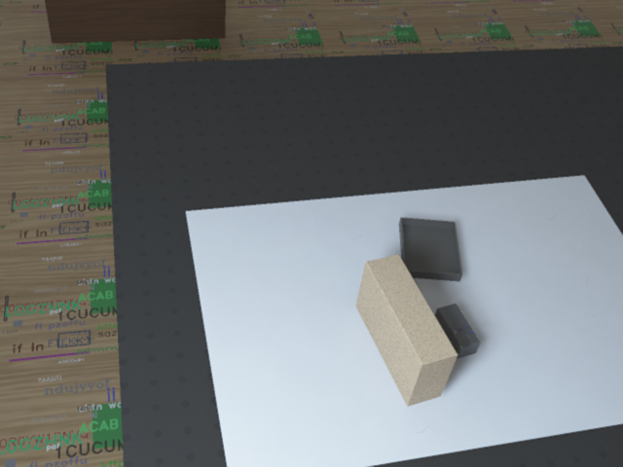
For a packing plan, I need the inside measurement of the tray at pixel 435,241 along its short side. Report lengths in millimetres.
67

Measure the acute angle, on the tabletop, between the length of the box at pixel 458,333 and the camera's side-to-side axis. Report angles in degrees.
69

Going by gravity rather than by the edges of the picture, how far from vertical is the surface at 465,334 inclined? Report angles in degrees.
90

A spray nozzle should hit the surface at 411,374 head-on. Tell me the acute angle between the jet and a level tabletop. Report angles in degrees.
0

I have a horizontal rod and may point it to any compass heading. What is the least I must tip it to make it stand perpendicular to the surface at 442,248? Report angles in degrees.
90

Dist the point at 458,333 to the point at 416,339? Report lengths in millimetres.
102

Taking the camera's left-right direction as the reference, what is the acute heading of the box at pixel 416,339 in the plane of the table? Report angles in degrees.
69

